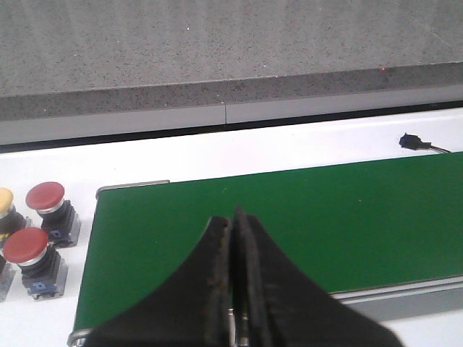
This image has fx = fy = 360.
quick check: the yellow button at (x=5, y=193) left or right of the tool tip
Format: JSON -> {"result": "left"}
